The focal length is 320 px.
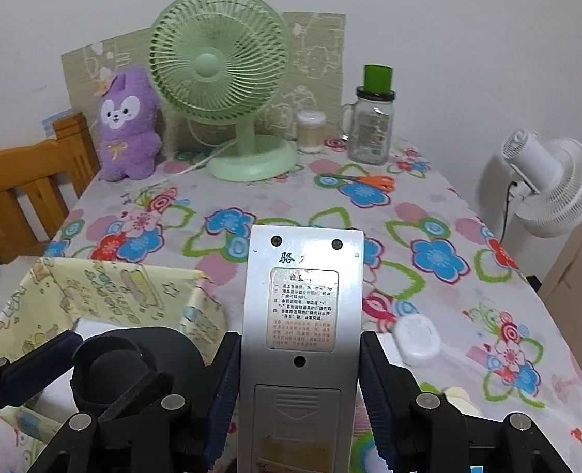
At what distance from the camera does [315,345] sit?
4.27 inches

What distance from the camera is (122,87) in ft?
1.683

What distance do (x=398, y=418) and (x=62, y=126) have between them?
745mm

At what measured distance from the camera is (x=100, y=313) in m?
0.276

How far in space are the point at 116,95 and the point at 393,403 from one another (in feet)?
2.140

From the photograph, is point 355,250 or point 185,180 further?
point 185,180

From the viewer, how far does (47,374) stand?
0.345 ft

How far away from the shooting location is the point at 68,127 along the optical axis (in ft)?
1.730

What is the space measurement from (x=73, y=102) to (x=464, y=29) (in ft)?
2.879

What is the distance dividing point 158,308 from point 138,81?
1.572 ft

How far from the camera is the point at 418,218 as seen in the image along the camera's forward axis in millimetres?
445

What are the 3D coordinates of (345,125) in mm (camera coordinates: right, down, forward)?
(118, -248, 674)

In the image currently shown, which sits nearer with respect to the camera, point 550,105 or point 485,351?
point 485,351

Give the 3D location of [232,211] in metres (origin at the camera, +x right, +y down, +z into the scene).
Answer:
(-0.086, -0.037, 0.460)

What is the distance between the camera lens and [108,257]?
394mm

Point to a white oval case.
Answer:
(419, 333)

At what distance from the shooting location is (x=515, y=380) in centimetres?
23.7

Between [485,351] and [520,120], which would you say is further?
[520,120]

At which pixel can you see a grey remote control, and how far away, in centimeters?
(300, 346), 10.9 centimeters

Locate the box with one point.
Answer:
[96, 289]
